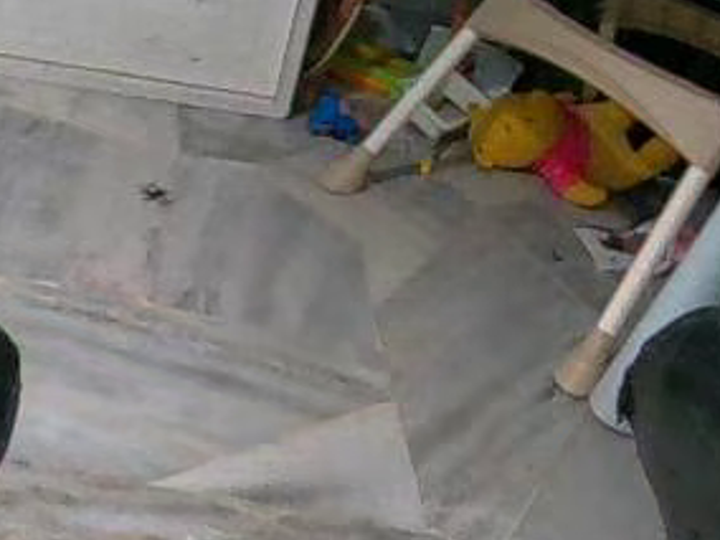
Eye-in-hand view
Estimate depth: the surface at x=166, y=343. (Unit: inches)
47.6 in
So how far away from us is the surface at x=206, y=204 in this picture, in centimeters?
147.9 cm
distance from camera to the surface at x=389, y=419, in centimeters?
120.6 cm
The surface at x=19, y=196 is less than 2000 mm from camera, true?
Yes
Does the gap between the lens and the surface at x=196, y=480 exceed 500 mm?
Yes
